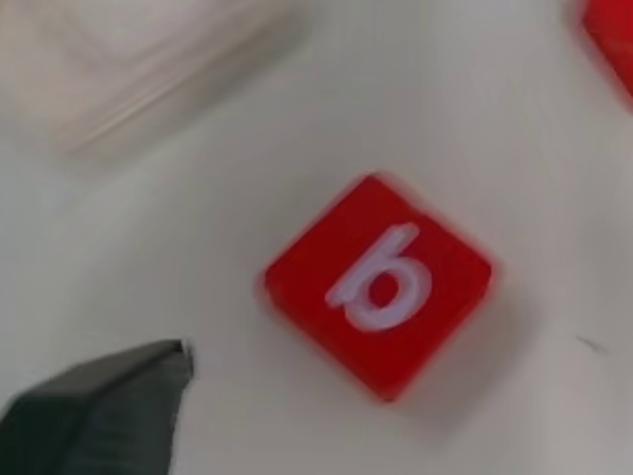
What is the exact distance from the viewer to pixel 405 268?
0.159 metres

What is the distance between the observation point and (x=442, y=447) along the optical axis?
152 mm

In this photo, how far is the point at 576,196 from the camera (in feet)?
0.573

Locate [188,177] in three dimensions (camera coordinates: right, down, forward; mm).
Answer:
(-28, -13, 185)

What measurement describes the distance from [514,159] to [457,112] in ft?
0.058

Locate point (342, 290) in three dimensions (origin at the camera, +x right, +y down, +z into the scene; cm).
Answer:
(0.5, 1.0, 15.7)

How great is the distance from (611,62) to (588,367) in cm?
7.7

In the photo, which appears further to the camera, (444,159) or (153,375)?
(444,159)

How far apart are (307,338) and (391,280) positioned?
0.020 metres

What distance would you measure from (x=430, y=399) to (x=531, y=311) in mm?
29

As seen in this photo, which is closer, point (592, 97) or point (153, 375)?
point (153, 375)

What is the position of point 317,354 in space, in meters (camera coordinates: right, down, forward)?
(0.000, 0.023, 0.161)

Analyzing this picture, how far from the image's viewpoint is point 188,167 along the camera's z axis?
0.187 metres

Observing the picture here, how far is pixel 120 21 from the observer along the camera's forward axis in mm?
207

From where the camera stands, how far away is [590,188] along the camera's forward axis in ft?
0.576

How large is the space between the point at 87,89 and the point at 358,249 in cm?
8.0

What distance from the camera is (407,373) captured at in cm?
15.1

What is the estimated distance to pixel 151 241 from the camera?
0.585 feet

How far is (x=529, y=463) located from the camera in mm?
150

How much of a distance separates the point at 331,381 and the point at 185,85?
0.081 m

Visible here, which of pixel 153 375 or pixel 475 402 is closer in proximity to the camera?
pixel 153 375
